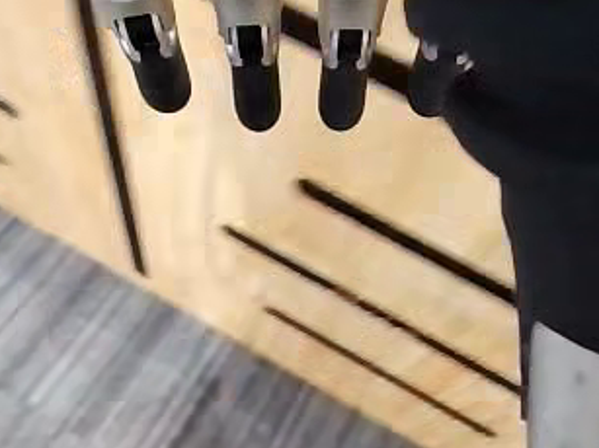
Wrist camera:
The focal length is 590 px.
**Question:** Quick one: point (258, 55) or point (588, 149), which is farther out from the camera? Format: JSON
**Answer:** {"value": "point (258, 55)"}

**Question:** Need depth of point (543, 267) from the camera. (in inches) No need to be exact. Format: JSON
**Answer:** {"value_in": 3}

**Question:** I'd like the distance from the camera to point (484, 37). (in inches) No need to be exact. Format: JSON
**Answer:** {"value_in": 2}

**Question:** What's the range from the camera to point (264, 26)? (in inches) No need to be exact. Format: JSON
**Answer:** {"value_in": 6}

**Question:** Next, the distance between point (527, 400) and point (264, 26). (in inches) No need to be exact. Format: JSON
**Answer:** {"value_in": 5}

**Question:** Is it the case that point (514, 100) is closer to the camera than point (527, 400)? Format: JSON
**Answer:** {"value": true}

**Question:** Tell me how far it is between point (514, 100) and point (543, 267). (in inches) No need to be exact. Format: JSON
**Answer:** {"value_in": 1}

